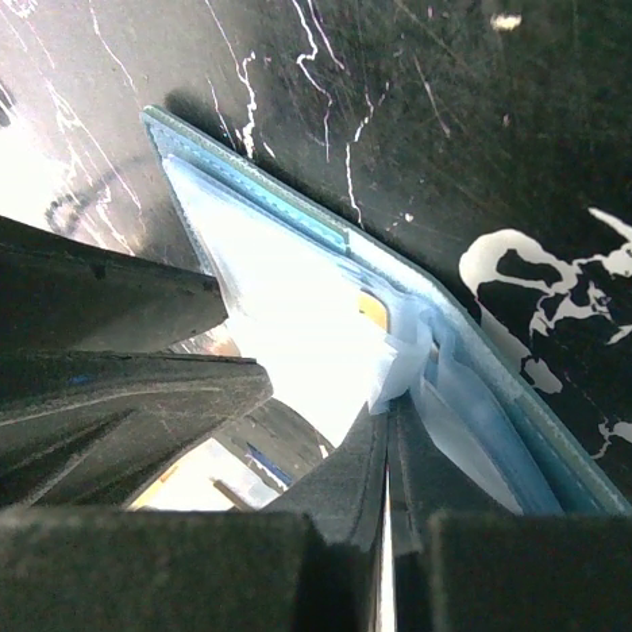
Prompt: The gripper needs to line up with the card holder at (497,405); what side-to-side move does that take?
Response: Best guess: 2.0 centimetres to the right.

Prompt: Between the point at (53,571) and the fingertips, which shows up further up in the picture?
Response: The fingertips are further up in the picture.

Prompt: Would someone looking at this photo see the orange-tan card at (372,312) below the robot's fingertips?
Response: No.

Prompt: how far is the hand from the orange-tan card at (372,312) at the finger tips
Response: 4.0 centimetres.

